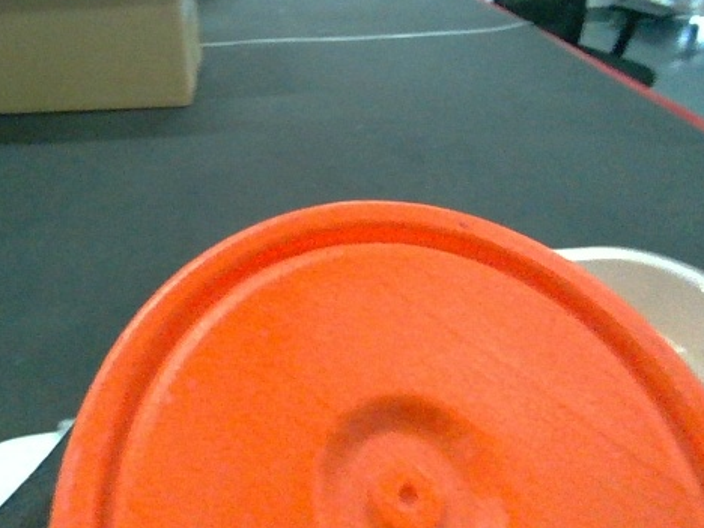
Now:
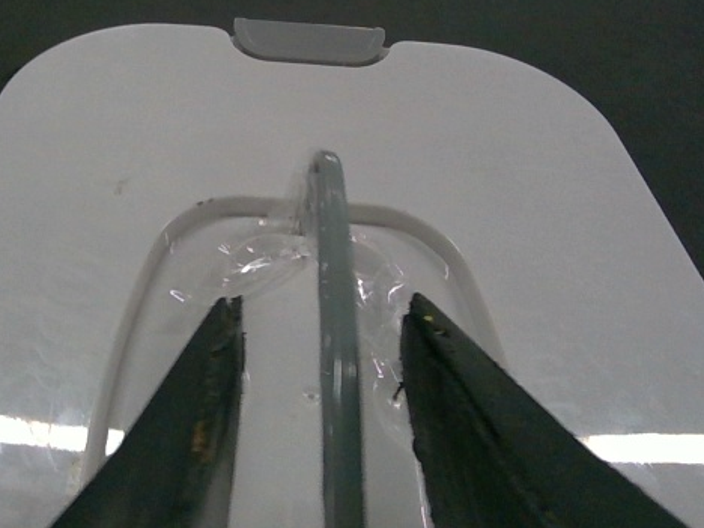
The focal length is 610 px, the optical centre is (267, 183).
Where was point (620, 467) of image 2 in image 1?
out of view
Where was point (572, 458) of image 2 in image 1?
on the gripper
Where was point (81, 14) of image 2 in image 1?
[222, 216]
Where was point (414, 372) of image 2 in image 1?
on the gripper
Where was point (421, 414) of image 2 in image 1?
on the gripper
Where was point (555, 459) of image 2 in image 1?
on the gripper
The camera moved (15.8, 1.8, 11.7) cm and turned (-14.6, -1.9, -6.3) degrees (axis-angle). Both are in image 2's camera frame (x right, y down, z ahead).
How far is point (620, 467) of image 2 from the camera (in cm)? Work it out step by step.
Match in image 1: out of view, so can't triangulate
Depth by eye ≈ 12.5 cm
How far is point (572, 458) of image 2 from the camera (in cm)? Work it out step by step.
Match in image 1: it moves with the camera, so can't triangulate
Depth by eye ≈ 6.4 cm
